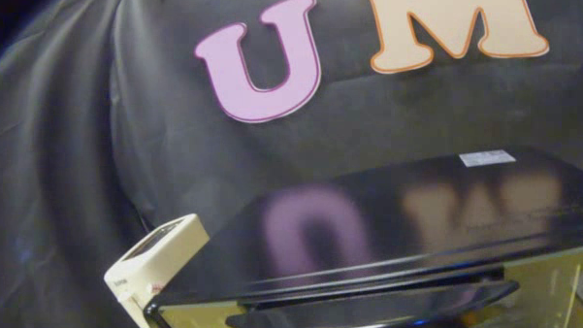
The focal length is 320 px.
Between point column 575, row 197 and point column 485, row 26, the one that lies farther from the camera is point column 485, row 26.
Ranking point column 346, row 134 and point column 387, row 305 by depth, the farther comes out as point column 346, row 134.
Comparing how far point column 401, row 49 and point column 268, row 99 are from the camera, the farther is point column 268, row 99.
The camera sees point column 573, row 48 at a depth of 41 centimetres.
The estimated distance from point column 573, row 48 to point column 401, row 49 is 34 centimetres.
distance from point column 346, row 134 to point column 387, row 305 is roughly 52 centimetres
